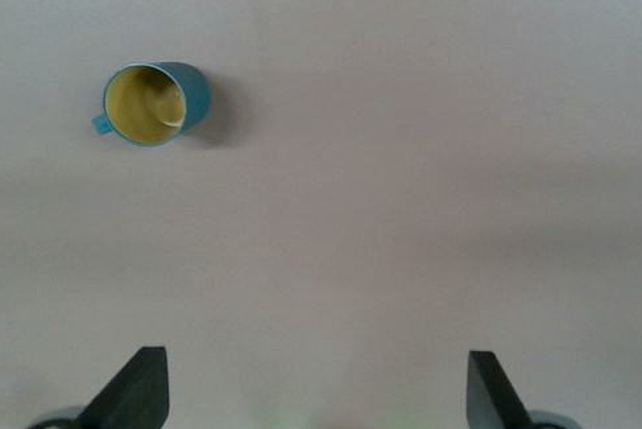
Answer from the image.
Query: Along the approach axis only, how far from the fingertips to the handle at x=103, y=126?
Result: 36.4 centimetres
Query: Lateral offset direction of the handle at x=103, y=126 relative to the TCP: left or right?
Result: left
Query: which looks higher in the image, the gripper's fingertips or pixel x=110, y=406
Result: the gripper's fingertips
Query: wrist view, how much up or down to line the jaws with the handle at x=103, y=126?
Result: up by 6.7 centimetres
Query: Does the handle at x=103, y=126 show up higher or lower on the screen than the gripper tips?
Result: higher
